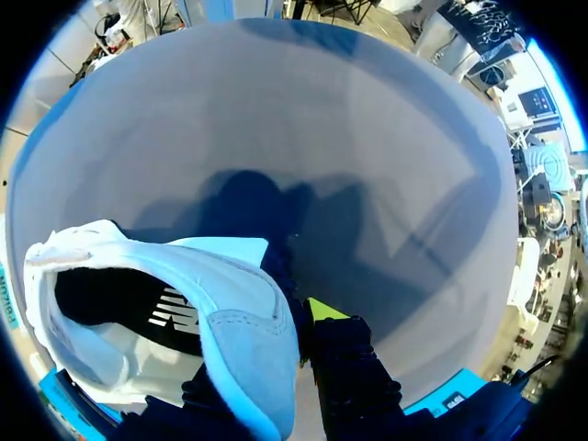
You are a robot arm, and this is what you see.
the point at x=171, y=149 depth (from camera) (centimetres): 13.5
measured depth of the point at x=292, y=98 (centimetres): 14.9
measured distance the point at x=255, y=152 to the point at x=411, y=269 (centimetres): 18.9
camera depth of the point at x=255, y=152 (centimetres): 14.7
